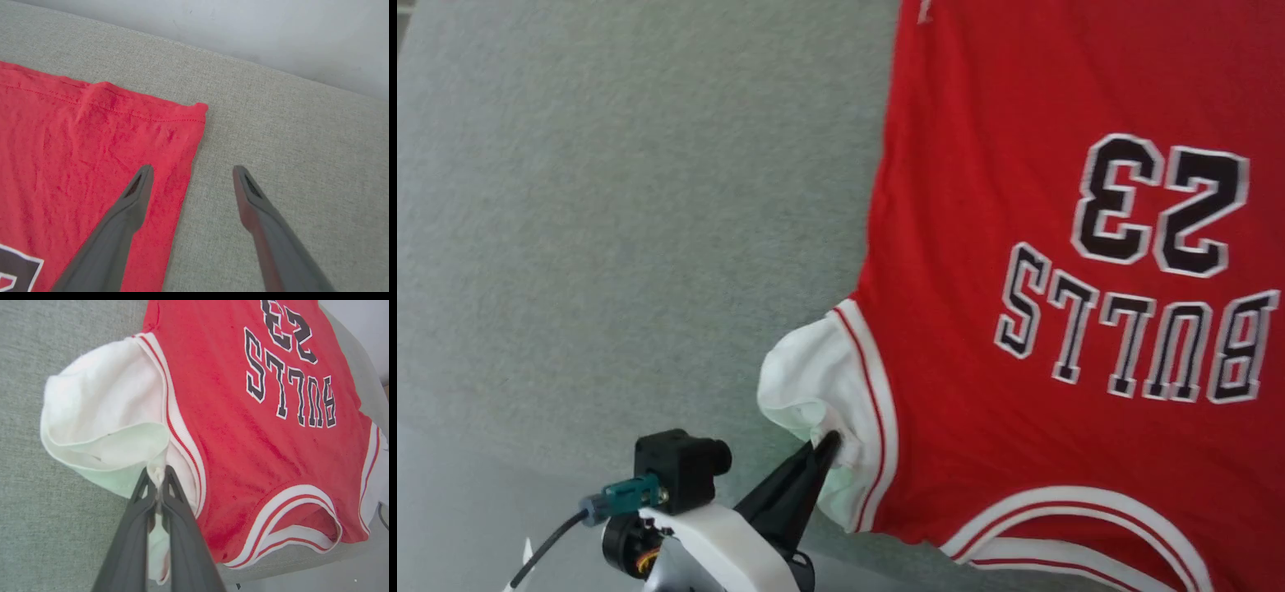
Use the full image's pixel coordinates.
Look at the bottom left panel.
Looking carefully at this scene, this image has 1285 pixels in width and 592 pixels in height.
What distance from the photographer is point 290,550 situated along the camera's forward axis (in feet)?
0.722

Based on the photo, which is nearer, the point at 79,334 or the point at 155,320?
the point at 79,334

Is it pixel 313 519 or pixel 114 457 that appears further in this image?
pixel 313 519

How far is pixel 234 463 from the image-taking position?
0.560 feet

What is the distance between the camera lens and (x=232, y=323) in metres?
0.195

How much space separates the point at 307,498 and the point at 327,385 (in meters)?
0.163

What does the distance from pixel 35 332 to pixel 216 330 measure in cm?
13.6

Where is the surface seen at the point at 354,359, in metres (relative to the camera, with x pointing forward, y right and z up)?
(0.440, 0.315, 0.171)

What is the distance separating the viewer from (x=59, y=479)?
0.107m

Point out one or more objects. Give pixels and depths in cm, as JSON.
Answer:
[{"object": "white sleeve", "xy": [96, 414], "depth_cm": 11.0}, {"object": "striped neckline", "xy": [295, 521], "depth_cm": 20.9}]

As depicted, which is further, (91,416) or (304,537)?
(304,537)

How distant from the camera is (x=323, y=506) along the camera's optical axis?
22.5cm

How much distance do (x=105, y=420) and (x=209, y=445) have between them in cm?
8.0

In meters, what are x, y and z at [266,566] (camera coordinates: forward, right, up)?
(0.200, 0.070, -0.117)

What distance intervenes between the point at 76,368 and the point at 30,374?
2.7cm

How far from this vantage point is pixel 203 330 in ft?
0.567

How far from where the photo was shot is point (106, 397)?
0.115m

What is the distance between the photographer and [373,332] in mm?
745
